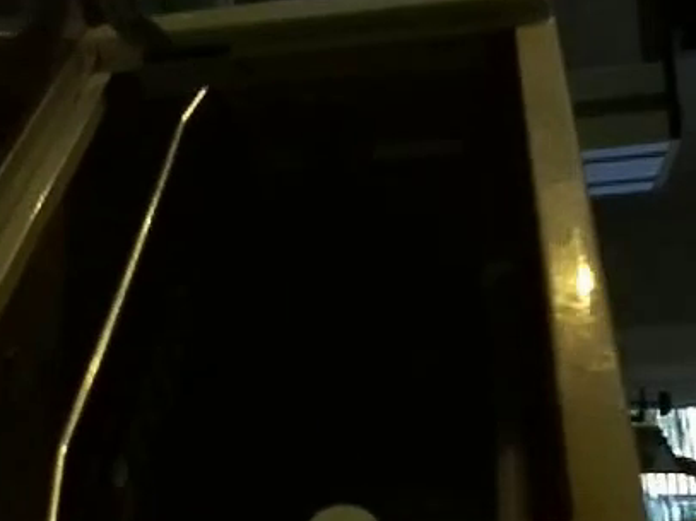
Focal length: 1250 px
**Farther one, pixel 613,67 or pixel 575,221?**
Pixel 613,67

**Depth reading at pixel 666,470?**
90.4 inches

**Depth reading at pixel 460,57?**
19.0 inches

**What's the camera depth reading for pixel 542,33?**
18.4 inches

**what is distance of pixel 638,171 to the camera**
25.2 inches

